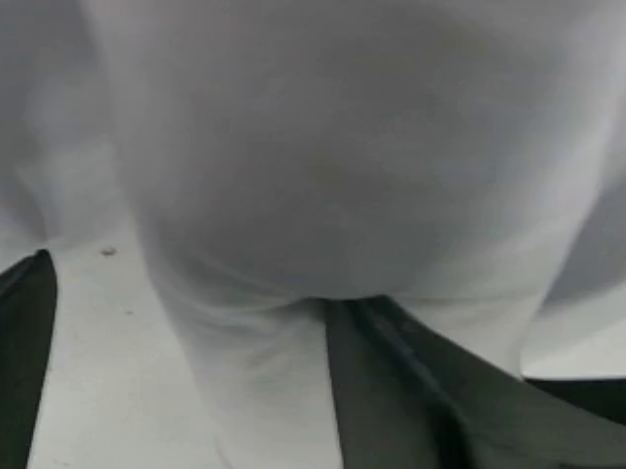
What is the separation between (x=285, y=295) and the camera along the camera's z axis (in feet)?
0.490

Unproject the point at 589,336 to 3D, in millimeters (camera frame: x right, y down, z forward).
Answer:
(97, 36, 289)

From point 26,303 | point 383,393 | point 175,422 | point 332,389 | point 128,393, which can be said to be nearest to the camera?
point 383,393

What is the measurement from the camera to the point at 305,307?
0.154 metres

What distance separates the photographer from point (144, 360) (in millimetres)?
195

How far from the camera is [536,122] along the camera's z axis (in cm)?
14.7

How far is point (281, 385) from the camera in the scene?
164mm

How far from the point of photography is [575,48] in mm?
139

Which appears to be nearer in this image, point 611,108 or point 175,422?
point 611,108

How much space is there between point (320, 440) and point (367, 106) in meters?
0.083

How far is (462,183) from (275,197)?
3.6cm

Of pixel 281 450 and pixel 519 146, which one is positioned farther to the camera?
pixel 281 450

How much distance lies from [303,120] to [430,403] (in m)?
0.061

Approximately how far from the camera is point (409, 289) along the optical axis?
0.522 feet

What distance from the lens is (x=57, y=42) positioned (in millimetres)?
121

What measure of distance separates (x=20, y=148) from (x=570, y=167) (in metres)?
0.108

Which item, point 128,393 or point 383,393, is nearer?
point 383,393

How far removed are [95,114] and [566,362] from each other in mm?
220

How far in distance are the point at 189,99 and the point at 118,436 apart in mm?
128

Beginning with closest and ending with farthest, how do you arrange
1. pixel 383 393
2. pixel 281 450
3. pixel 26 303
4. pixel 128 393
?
1. pixel 383 393
2. pixel 26 303
3. pixel 281 450
4. pixel 128 393

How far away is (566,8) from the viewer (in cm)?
13.3

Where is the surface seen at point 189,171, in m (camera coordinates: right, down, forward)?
(-0.022, -0.011, 0.132)

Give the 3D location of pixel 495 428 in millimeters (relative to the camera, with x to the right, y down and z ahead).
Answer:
(17, 18, 76)
